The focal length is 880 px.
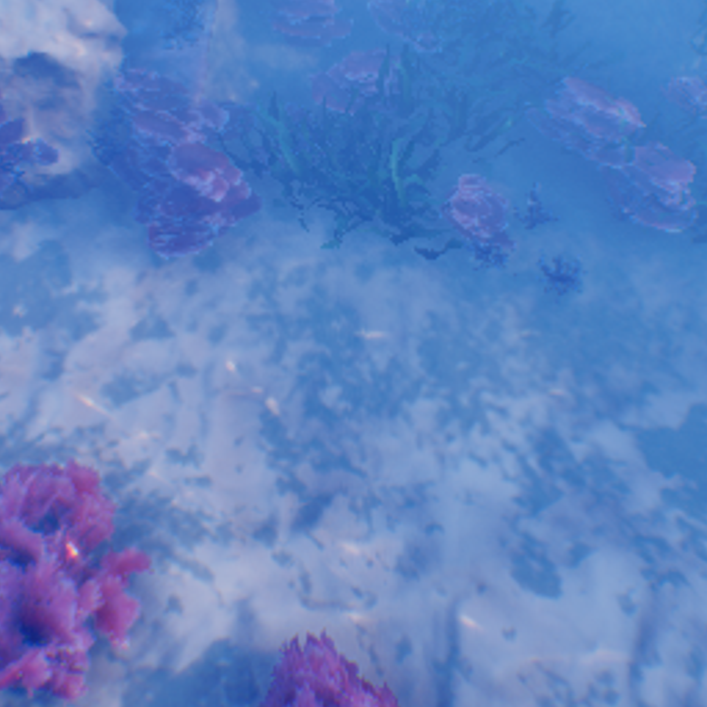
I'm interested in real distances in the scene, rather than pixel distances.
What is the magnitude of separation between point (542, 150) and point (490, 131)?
0.93 m

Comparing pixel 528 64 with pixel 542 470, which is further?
pixel 528 64

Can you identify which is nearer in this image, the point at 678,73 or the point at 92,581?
the point at 92,581

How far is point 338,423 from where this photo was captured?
981 centimetres

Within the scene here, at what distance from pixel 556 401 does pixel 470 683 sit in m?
3.13

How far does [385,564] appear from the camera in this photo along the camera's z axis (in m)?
8.65

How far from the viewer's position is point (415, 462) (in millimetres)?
9444

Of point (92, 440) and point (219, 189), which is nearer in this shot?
point (92, 440)

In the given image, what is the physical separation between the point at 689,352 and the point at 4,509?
722 centimetres

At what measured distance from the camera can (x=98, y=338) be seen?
1016 centimetres

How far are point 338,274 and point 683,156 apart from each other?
16.1ft

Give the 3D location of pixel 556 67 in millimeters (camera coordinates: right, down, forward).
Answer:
(2914, -4117, 12116)

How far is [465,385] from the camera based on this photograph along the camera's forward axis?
32.7ft

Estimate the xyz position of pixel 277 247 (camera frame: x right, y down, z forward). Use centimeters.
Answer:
(-95, -138, 1094)

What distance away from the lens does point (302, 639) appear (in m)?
7.87

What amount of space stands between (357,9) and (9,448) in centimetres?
842

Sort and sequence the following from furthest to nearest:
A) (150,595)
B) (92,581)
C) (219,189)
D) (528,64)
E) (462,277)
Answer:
1. (528,64)
2. (462,277)
3. (219,189)
4. (150,595)
5. (92,581)

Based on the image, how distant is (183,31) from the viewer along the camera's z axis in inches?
446

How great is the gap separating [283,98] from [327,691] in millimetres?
8109

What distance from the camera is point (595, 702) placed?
7.64 m

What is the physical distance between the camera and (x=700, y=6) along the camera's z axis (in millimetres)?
12245

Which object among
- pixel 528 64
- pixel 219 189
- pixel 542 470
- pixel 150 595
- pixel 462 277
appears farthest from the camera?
pixel 528 64

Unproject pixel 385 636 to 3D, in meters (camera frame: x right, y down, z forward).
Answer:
(0.26, 2.26, 8.09)
